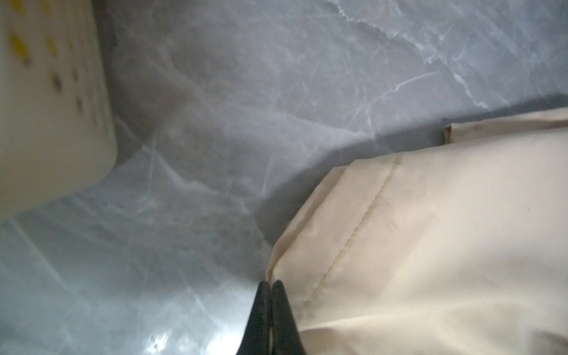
### Which way to the beige cloth at (419, 260) from the tool tip, left or right?
(A) right
(B) left
A

### Please estimate how far the beige cloth at (419, 260) lies ahead of the gripper tips along its pointing axis. Use centimeters.
2.3 cm.

